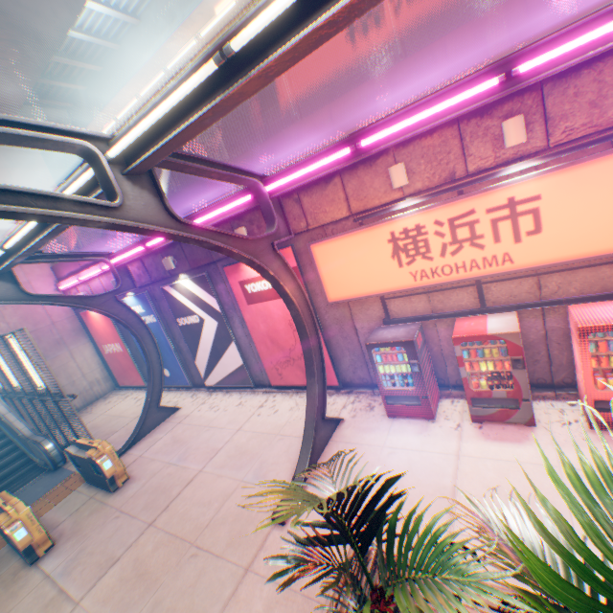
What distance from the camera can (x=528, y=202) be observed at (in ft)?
17.3

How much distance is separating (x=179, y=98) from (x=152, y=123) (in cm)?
53

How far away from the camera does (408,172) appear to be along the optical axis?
6191 millimetres

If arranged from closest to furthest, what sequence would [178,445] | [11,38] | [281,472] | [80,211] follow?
1. [80,211]
2. [281,472]
3. [178,445]
4. [11,38]

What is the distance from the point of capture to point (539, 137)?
16.6ft

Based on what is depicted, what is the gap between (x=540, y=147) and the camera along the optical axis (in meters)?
5.12

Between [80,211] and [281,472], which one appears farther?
[281,472]

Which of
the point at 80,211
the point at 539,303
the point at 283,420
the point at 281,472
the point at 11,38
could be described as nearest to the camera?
the point at 80,211

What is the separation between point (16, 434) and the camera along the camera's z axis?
11445 mm

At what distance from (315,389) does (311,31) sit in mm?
6286

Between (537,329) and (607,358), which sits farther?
(537,329)

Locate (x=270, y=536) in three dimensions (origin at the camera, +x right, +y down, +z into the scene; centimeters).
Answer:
(-65, 417, 555)

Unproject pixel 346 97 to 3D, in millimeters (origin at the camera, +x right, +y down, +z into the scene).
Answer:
(811, -4268, 6250)

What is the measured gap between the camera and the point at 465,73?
5.25m

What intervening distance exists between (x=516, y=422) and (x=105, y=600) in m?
8.32

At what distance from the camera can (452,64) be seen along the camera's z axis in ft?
17.3

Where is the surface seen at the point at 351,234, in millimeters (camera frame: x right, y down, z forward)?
(1017, -1651, 6996)

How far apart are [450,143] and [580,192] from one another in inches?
88.2

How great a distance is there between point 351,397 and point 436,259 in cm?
459

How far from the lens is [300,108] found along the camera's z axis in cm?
735

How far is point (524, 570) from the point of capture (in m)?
2.05

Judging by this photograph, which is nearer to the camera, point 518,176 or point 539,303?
point 518,176

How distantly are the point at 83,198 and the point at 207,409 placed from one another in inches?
355
